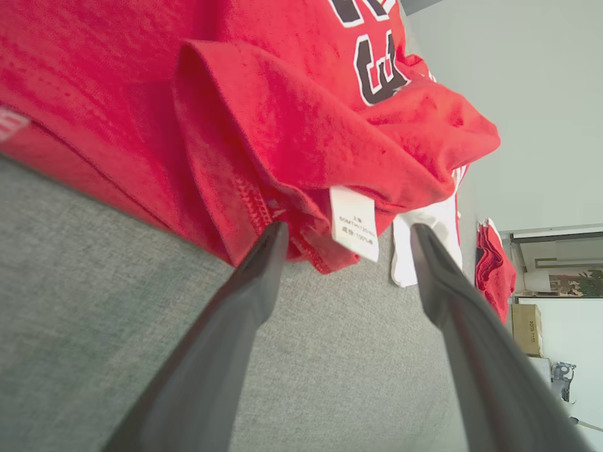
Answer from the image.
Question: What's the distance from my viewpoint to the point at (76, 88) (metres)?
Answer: 0.09 metres or so.

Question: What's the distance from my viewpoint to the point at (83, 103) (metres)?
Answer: 0.09 metres or so.

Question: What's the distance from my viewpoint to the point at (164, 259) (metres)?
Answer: 0.12 metres or so.

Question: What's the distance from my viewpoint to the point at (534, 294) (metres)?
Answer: 4.01 metres or so.

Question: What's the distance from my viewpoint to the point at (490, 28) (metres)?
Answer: 0.59 metres or so.

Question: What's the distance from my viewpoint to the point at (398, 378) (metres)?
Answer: 0.25 metres or so.

